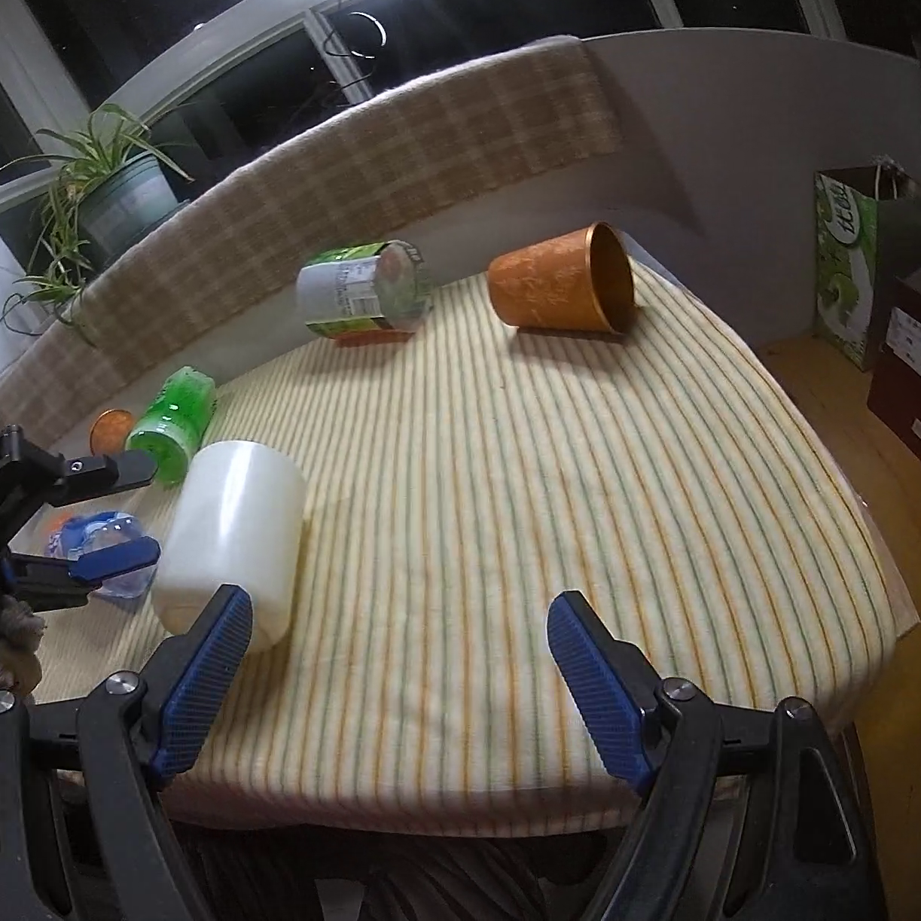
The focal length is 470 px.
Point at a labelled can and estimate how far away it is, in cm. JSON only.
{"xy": [355, 294], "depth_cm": 34.7}
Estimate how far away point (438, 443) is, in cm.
27.4
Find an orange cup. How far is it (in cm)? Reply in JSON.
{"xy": [573, 280], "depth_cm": 23.8}
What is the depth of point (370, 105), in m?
0.324
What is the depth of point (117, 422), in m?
0.431
